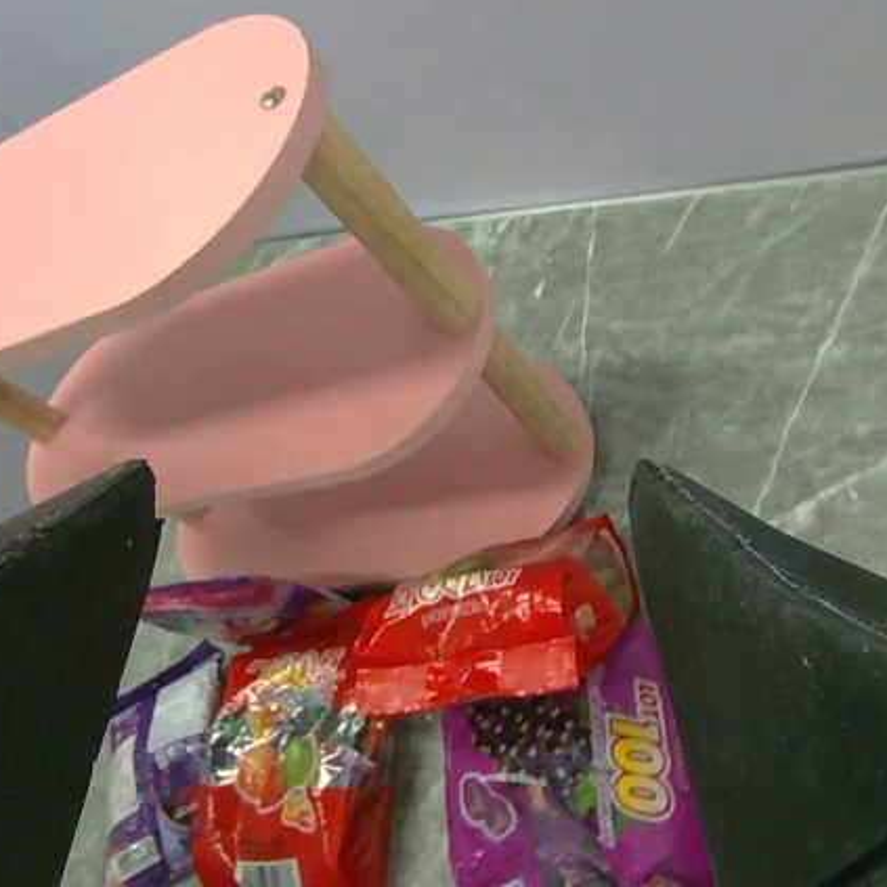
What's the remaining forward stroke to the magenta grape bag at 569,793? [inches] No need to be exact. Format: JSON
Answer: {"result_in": 1}
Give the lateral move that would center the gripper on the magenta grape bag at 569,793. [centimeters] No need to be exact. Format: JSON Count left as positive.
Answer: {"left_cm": -8}
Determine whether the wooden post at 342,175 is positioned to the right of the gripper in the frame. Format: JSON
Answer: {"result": false}
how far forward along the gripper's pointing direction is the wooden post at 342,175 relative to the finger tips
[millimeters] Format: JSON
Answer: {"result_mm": 230}
